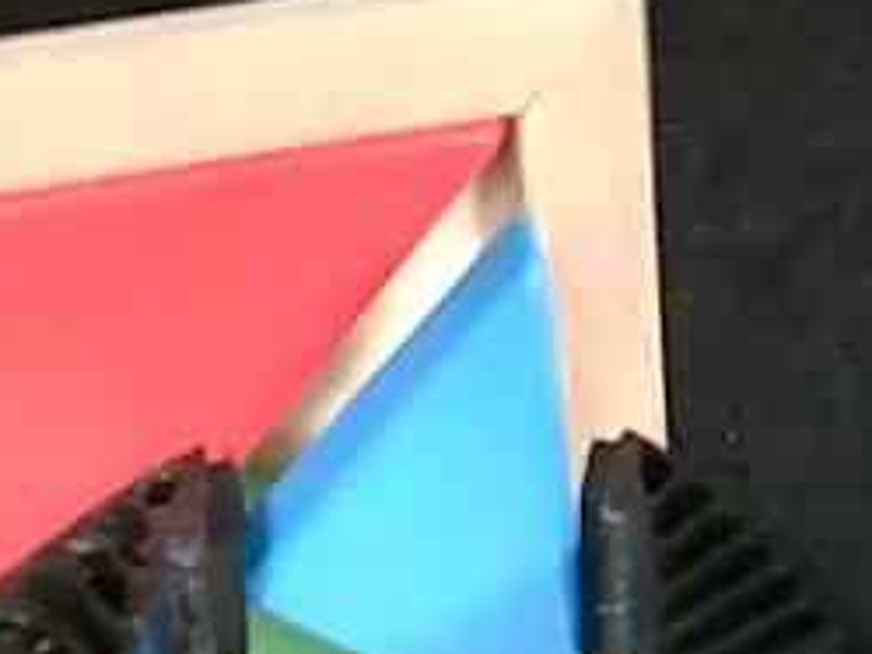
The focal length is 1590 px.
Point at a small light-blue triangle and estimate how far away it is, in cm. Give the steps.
Position in the image: (453, 470)
Edge pixels: (262, 504), (573, 486)
Apparent size = sqrt((573 - 262)**2 + (504 - 486)**2) = 312 px
True size ~ 2.5 cm
Depth = focal length * true size / apparent size = 1590 * 2.5 / 312 = 12.7 cm
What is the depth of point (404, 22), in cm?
12.3
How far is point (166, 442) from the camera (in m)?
0.13
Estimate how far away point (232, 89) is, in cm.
12.3
